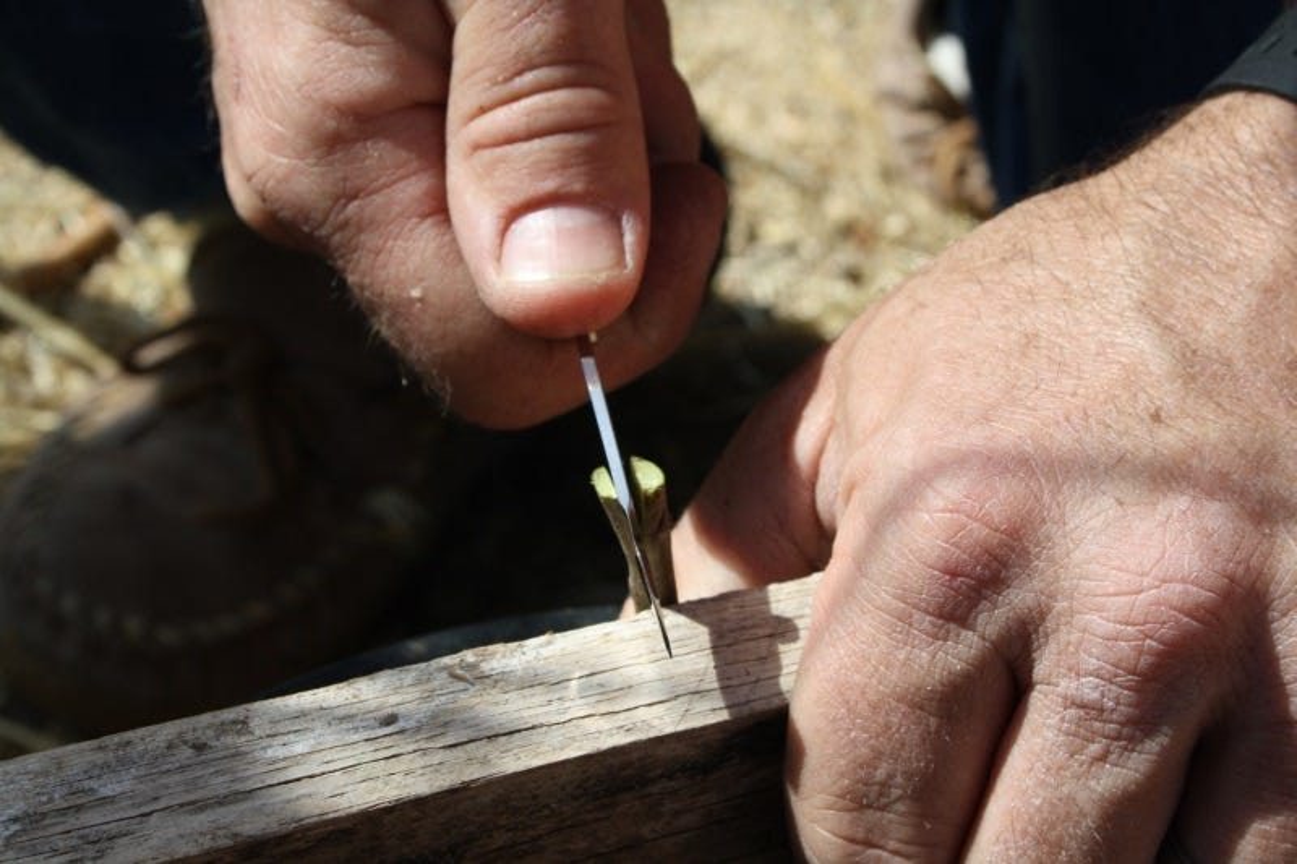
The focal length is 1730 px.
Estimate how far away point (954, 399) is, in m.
0.219
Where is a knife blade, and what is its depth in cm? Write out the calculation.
Location: (616, 469)
Edge pixels: (581, 336), (668, 654)
Apparent size = sqrt((668 - 581)^2 + (654 - 336)^2) = 330 px
True size ≈ 4.5 cm
Depth = focal length * true size / apparent size = 1730 * 4.5 / 330 = 23.6 cm
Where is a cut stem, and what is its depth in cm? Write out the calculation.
Location: (642, 529)
Edge pixels: (631, 457), (660, 602)
Apparent size = sqrt((660 - 631)^2 + (602 - 457)^2) = 148 px
True size ≈ 1.9 cm
Depth = focal length * true size / apparent size = 1730 * 1.9 / 148 = 22.2 cm
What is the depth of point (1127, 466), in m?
0.210
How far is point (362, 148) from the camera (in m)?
0.253
